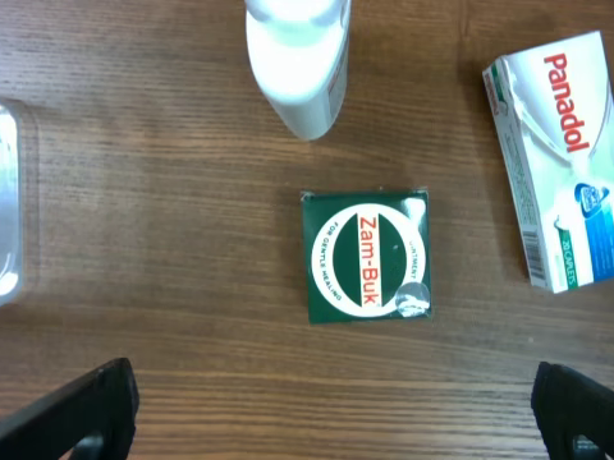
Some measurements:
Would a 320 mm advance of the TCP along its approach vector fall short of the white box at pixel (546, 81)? No.
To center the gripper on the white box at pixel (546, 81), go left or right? right
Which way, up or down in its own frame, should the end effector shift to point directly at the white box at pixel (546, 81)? Up.
